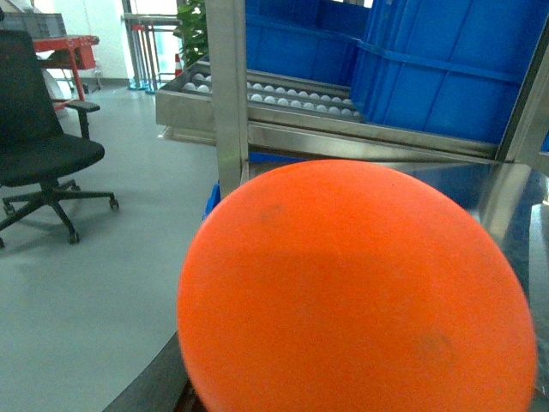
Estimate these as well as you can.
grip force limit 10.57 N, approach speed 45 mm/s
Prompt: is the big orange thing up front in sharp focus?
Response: No, it's blurry

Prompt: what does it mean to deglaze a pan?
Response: Loosening browned bits with liquid

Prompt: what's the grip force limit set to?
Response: 10.57 N

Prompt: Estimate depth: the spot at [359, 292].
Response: 6.0 centimeters.

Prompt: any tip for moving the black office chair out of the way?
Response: Hold it by the backrest and roll it slowly on its casters.

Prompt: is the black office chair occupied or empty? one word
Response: Empty

